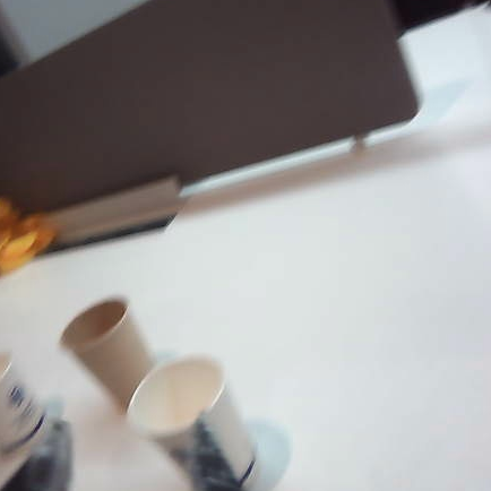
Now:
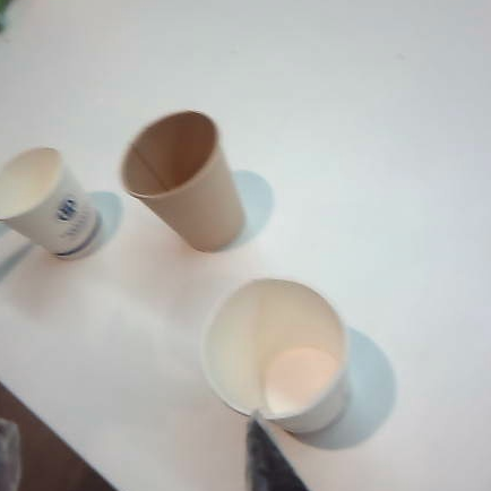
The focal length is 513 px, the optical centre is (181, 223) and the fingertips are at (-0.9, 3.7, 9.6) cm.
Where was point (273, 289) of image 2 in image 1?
[177, 371]
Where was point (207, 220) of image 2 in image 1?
[127, 372]
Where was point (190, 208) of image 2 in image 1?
[113, 357]
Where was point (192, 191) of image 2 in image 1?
[113, 338]
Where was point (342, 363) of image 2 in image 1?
[225, 381]
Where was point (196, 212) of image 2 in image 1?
[118, 362]
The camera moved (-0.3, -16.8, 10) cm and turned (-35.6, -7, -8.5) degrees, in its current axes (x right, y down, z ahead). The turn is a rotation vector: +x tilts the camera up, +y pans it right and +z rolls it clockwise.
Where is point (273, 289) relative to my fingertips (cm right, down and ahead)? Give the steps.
Match in image 1: (177, 371)
Lens distortion: small
Without the rotation = (177, 371) rotated by (35.6, 7, 8.5) degrees = (245, 45)
Parallax in y = 45 - 289 = -244 px
Pixels from centre = 45 - 223 = -178 px
Depth = (focal length * move down - pixels from centre * move ahead) / parallax = (513 * (-16.8) - (-178) * 10) / (-244) = (-8618.4 - (-1780)) / (-244) = -6838.4 / (-244) = 28.0 cm
Right of the camera = (x - centre x) * depth / focal length = (273 - 181) * 28.0 / 513 = 5.0 cm
Down from the camera = (y - centre y) * depth / focal length = (289 - 223) * 28.0 / 513 = 3.6 cm
Offset = (right, down, depth) - fingertips = (5.0, 3.6, 28.0) - (-0.9, 3.7, 9.6) = (5.9, -0.1, 18.4) cm
Is that point where the fingertips would close? no
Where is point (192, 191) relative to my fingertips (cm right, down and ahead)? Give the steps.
Match in image 1: (113, 338)
Lens distortion: small
Without the rotation = (113, 338) rotated by (35.6, 7, 8.5) degrees = (184, -1)
Parallax in y = -1 - 191 = -192 px
Pixels from centre = -1 - 223 = -224 px
Depth = (focal length * move down - pixels from centre * move ahead) / parallax = (513 * (-16.8) - (-224) * 10) / (-192) = (-8618.4 - (-2240)) / (-192) = -6378.4 / (-192) = 33.2 cm
Right of the camera = (x - centre x) * depth / focal length = (192 - 181) * 33.2 / 513 = 0.7 cm
Down from the camera = (y - centre y) * depth / focal length = (191 - 223) * 33.2 / 513 = -2.1 cm
Offset = (right, down, depth) - fingertips = (0.7, -2.1, 33.2) - (-0.9, 3.7, 9.6) = (1.6, -5.8, 23.6) cm
Is that point where the fingertips would close? no
